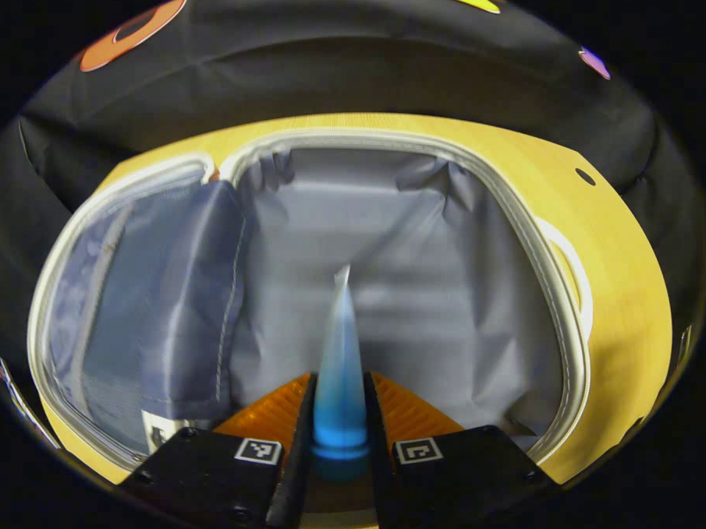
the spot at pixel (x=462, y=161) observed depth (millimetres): 170
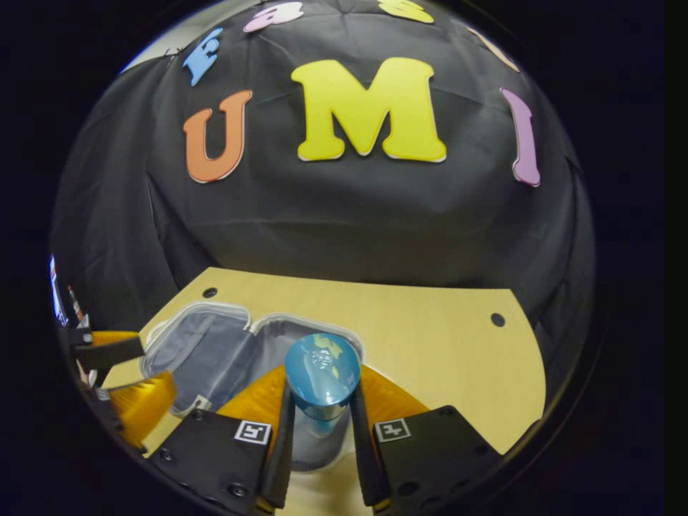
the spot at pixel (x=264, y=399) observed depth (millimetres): 87
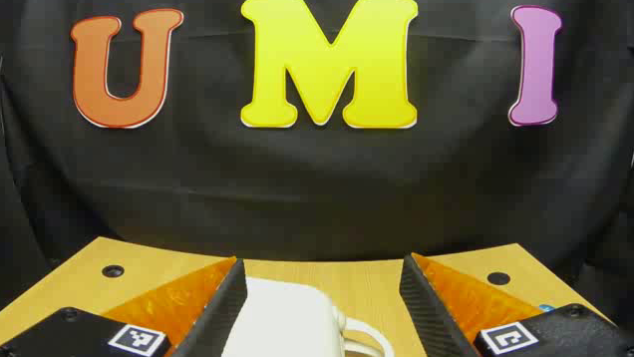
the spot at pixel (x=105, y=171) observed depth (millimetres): 597
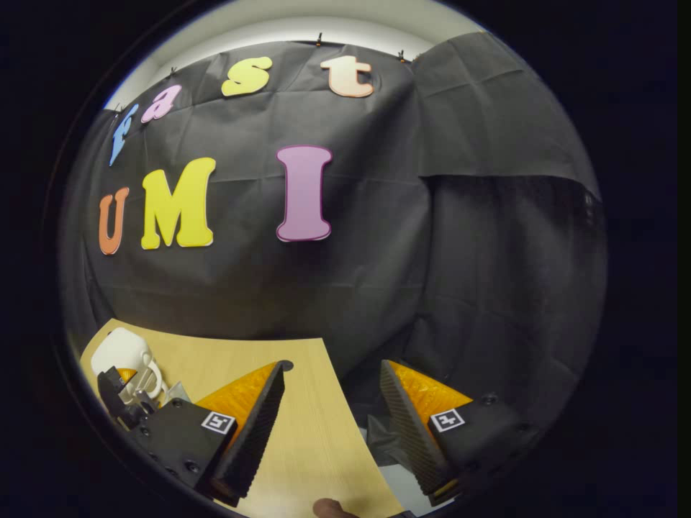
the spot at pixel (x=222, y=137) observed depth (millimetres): 615
